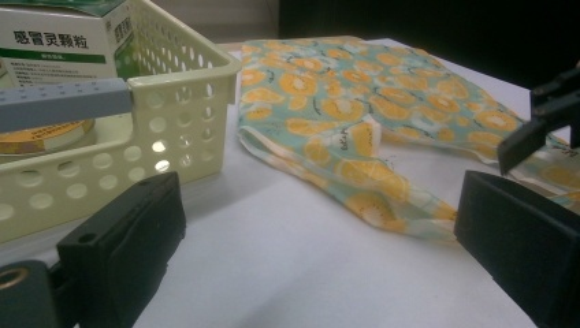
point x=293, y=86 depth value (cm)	35.0
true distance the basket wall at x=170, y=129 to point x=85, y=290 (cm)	12.6
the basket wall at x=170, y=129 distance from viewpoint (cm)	17.1
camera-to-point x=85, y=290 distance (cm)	5.7
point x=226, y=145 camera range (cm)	25.3
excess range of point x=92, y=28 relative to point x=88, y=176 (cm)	6.8
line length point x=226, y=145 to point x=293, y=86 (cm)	13.6
